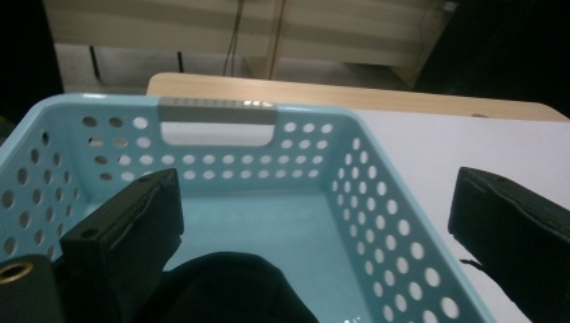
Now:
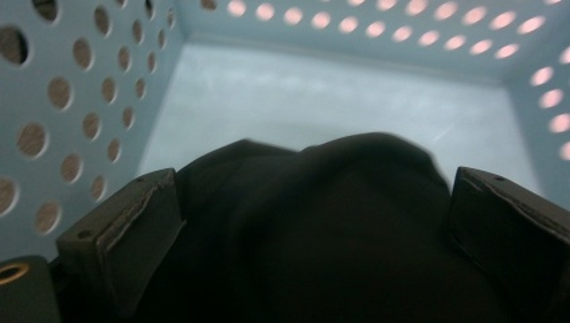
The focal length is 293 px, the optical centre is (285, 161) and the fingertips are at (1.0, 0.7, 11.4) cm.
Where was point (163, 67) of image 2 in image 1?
[75, 215]
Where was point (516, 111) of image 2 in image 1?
[330, 207]
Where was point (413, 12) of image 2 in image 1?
[247, 162]
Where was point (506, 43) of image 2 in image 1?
[310, 170]
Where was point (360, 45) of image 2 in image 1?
[221, 184]
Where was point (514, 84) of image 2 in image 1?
[326, 190]
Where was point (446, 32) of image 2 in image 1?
[272, 169]
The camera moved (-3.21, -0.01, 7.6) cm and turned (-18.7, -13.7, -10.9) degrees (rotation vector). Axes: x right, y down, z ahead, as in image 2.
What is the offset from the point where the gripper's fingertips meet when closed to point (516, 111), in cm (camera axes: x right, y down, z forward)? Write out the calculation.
In image 1: (330, 207)
Lens distortion: small
Corrected for the turn = (330, 207) rotated by (18.7, 13.7, 10.9) degrees = (405, 126)
Disparity in x = 405 - 516 = -111 px
Pixels from centre = 405 - 285 = 120 px
Depth = (focal length · move right - pixels from centre · move ahead) / disparity = (293 · (-3.21) - 120 · 7.6) / (-111) = (-940.53 - 912) / (-111) = -1852.53 / (-111) = 16.7 cm
Right of the camera ≈ 13.4 cm
Down from the camera ≈ -2.9 cm
From the fingertips = (right, down, depth) - fingertips = (13.4, -2.9, 16.7) - (1.0, 0.7, 11.4) = (12.4, -3.6, 5.3) cm
Would closing now pinch that exact spot? no
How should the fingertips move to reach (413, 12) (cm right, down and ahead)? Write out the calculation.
In image 1: (247, 162)
Lens distortion: small
Corrected for the turn = (247, 162) rotated by (18.7, 13.7, 10.9) degrees = (328, 62)
Disparity in x = 328 - 413 = -85 px
Pixels from centre = 328 - 285 = 43 px
Depth = (focal length · move right - pixels from centre · move ahead) / disparity = (293 · (-3.21) - 43 · 7.6) / (-85) = (-940.53 - 326.8) / (-85) = -1267.33 / (-85) = 14.9 cm
Right of the camera ≈ 6.6 cm
Down from the camera ≈ -7.7 cm
From the fingertips = (right, down, depth) - fingertips = (6.6, -7.7, 14.9) - (1.0, 0.7, 11.4) = (5.6, -8.4, 3.5) cm
Would closing now pinch that exact spot? no
